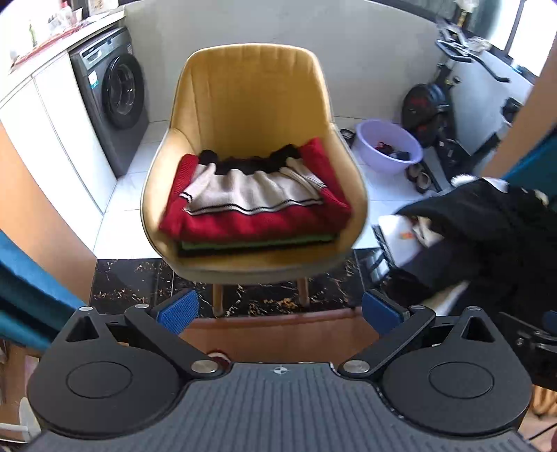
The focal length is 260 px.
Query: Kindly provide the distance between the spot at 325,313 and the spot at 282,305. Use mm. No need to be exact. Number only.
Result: 183
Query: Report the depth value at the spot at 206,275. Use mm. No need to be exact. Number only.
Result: 629
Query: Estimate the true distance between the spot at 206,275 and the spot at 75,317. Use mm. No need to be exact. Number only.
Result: 577
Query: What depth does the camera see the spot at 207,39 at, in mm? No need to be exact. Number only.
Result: 1253
